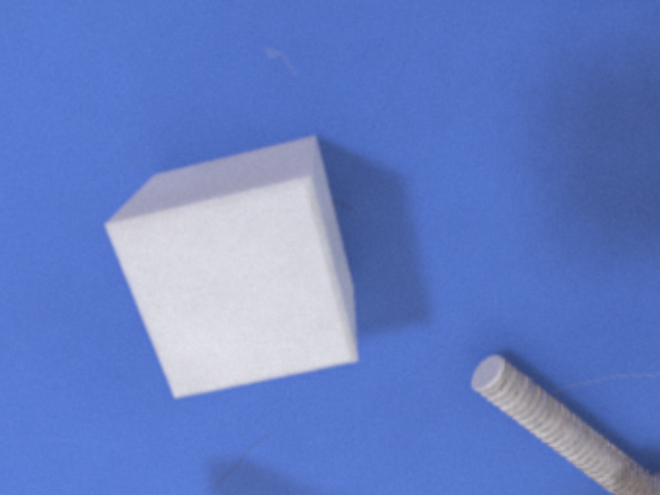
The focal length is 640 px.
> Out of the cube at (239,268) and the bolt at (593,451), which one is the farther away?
bolt
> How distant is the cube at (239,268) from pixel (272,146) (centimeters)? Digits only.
2.9
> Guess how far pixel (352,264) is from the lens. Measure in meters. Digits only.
0.116
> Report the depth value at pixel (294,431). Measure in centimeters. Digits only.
12.9
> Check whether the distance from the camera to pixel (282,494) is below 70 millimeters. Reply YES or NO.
NO
